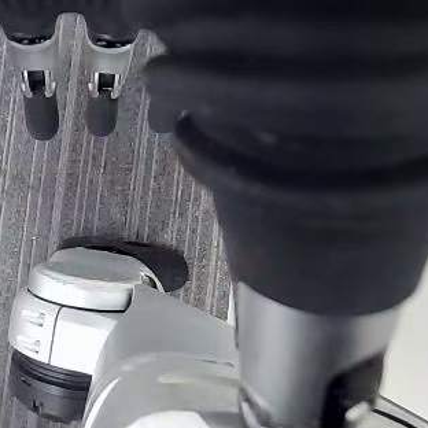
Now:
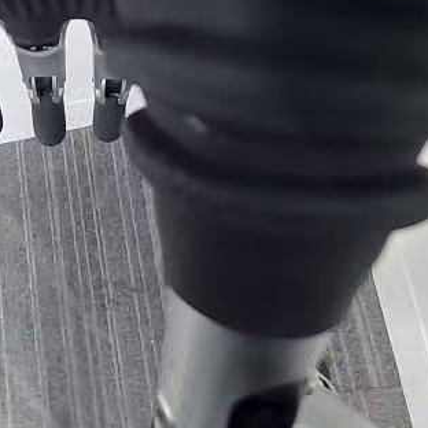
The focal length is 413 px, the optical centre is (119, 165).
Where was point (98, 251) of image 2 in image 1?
[5, 140]
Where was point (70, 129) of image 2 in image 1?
hidden
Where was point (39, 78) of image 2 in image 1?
on the gripper
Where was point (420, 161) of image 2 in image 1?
on the gripper
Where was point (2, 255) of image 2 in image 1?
out of view
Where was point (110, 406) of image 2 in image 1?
out of view
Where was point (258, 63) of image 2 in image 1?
on the gripper
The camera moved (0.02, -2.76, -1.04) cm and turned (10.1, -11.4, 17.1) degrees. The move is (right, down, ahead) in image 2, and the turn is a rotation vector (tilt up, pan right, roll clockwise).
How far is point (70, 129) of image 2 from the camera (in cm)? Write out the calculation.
Same point in image 1: hidden, so can't triangulate
Depth by eye ≈ 65.5 cm
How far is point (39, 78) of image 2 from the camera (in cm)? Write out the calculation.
Same point in image 1: it moves with the camera, so can't triangulate
Depth by eye ≈ 15.7 cm
